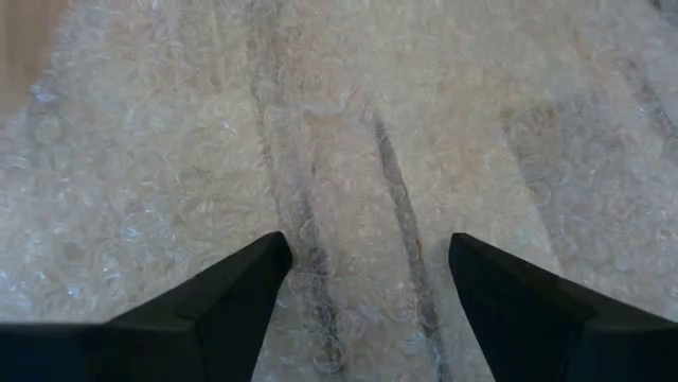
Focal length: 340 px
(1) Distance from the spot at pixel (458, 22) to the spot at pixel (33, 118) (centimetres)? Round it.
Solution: about 15 centimetres
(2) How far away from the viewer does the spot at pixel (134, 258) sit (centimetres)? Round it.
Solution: about 11 centimetres
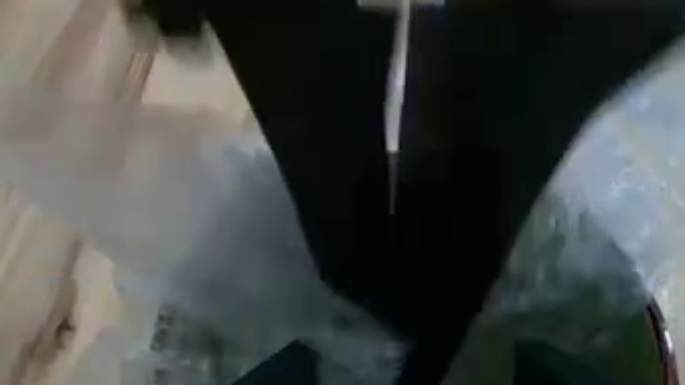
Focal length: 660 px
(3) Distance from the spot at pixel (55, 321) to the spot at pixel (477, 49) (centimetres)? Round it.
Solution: about 20 centimetres
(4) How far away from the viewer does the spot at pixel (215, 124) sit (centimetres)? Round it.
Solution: about 30 centimetres
